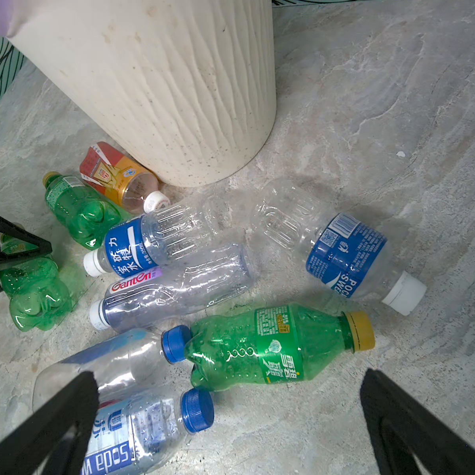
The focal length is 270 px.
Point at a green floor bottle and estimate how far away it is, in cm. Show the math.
Position in the image: (271, 345)
Endpoints: (185, 355), (373, 332)
Span in pixels = √((373 - 185)² + (355 - 332)²) = 189 px
Physical span ≈ 15.8 cm
Distance = focal length × physical span / span in pixels = 270 × 15.8 / 189 = 22.6 cm
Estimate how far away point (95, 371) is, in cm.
25.7
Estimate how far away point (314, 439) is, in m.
0.237
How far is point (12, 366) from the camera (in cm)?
34.9
